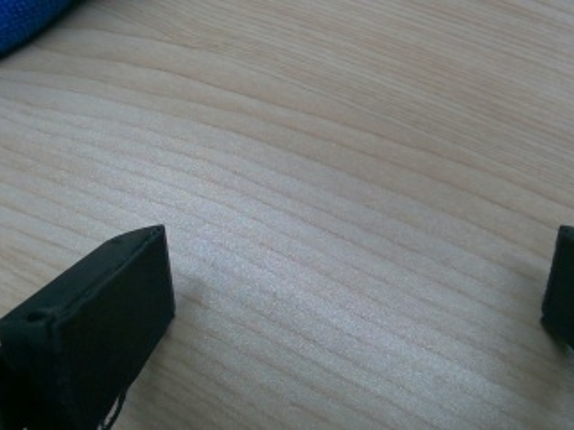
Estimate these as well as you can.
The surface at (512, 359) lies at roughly 9 cm from the camera.
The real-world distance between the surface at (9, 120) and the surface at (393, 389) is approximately 14 cm.
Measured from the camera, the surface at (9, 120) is 13 cm away.
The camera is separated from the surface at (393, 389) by 9 cm.
